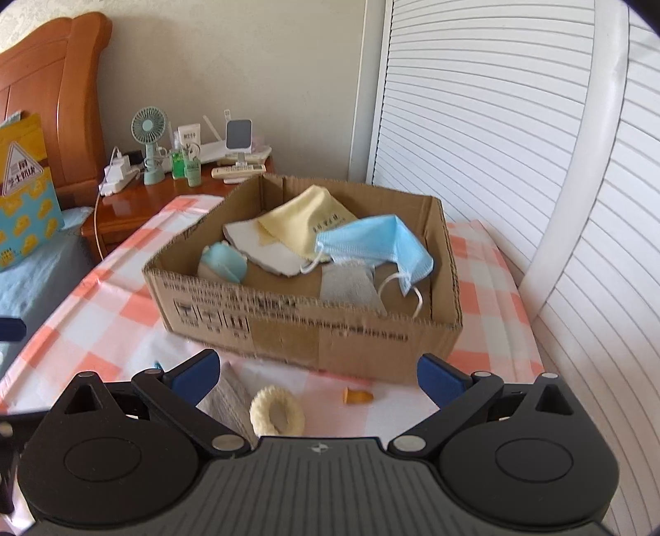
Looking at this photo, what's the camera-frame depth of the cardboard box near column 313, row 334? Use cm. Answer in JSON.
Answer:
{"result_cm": 22.1}
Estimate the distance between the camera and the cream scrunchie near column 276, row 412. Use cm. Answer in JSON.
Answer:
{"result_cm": 20.7}
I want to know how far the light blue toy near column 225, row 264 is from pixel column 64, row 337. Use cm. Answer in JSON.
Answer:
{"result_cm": 21.4}
